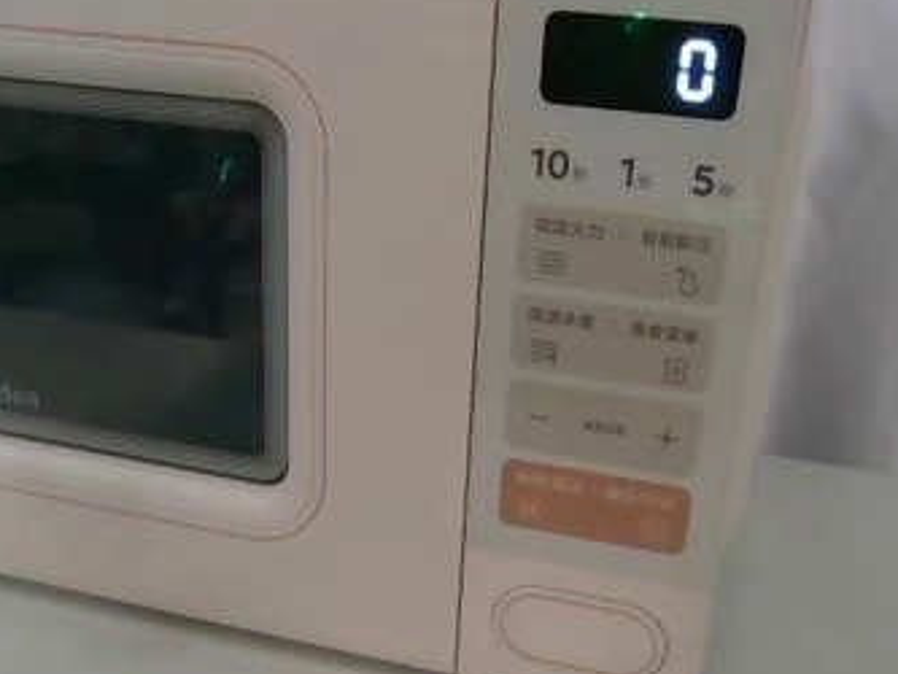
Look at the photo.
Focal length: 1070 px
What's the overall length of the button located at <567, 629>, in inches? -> 2.3
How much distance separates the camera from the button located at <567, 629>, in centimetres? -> 34.6
